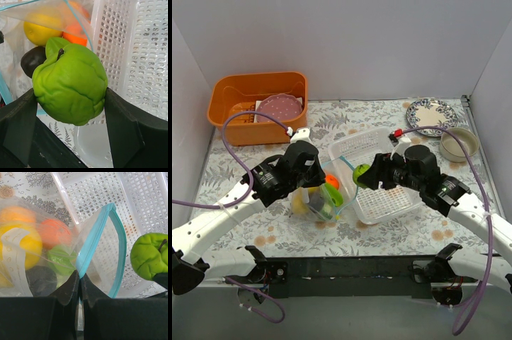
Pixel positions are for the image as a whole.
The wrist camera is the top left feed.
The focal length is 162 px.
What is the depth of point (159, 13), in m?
0.306
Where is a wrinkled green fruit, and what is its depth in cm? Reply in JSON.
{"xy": [70, 84], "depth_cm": 11.5}
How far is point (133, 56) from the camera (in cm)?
32.2
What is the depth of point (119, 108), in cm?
9.9
